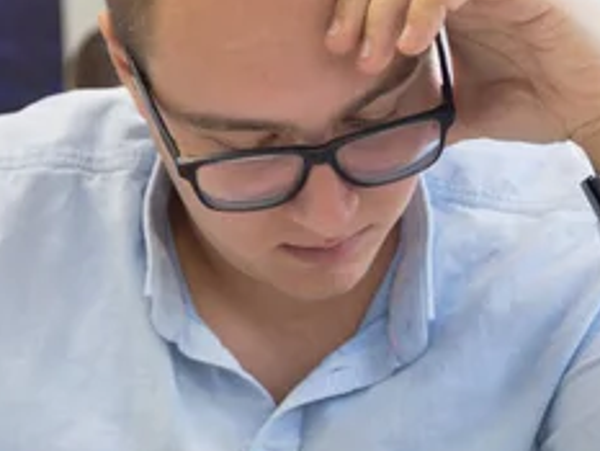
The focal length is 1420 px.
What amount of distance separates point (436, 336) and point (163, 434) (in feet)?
0.67

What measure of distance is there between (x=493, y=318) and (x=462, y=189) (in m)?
0.11

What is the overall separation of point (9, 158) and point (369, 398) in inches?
13.0

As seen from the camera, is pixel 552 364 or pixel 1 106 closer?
pixel 552 364

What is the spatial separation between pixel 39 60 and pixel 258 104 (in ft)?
13.0

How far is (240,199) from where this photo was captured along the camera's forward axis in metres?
0.90

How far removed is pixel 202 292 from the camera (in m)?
1.05

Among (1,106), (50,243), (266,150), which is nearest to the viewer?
(266,150)

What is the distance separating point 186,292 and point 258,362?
0.07m

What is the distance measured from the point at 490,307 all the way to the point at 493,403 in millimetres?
67

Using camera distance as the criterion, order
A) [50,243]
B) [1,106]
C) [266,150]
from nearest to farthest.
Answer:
[266,150] → [50,243] → [1,106]

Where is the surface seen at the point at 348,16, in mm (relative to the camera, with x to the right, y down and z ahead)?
(28, -119, 821)

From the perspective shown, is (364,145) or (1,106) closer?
(364,145)

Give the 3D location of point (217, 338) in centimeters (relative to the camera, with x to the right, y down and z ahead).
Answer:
(-6, 8, 101)

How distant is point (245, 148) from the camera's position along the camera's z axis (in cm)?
88

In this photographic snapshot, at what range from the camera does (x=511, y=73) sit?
38.0 inches

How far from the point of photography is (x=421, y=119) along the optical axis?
0.91 m

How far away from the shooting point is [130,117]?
110cm

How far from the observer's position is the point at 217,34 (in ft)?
2.79

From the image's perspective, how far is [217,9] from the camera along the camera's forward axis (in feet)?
2.78

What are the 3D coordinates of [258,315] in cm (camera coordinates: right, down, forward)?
(-3, 7, 104)

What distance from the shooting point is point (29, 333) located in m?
1.02

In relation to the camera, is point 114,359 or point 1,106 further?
point 1,106
